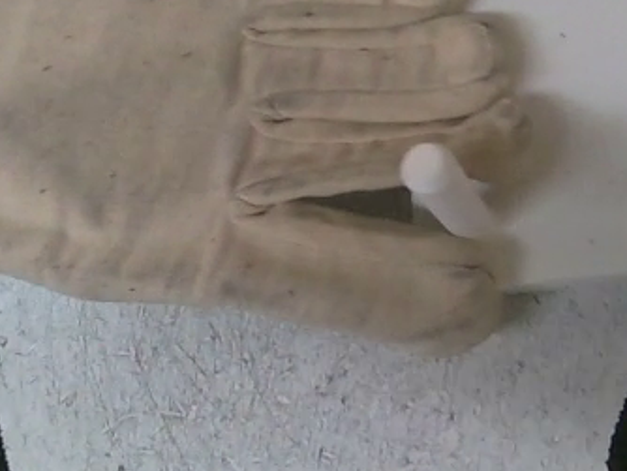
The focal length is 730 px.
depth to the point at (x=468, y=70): 22.5 cm
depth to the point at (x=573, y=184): 22.6 cm
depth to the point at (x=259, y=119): 23.3 cm
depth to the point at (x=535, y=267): 22.4 cm
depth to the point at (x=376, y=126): 22.7 cm
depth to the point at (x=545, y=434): 22.5 cm
